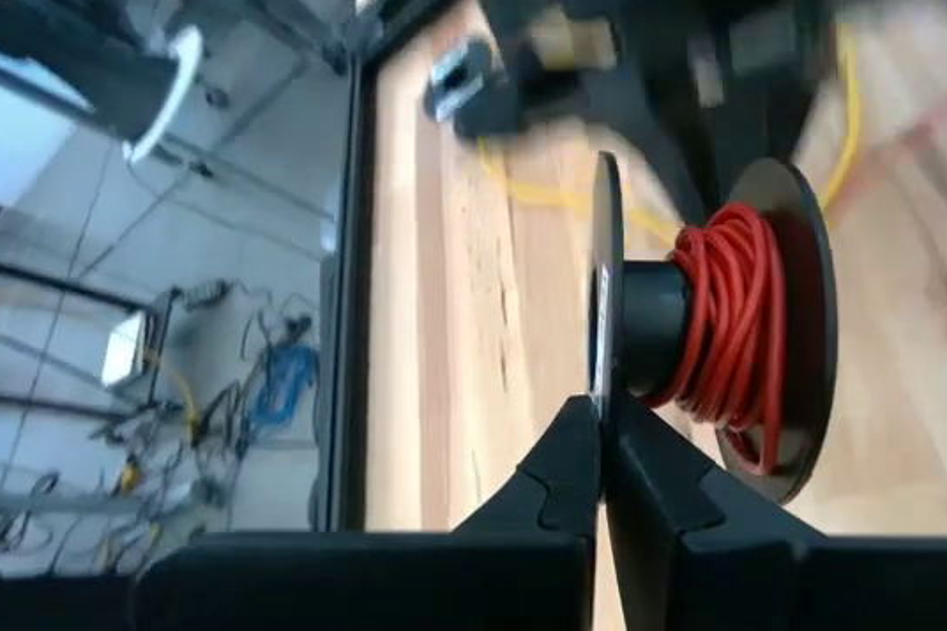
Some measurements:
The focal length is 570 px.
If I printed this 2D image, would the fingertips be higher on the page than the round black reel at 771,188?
No
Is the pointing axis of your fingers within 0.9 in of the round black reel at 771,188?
No
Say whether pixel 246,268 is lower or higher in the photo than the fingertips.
Higher
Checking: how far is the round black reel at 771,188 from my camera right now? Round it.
5 in
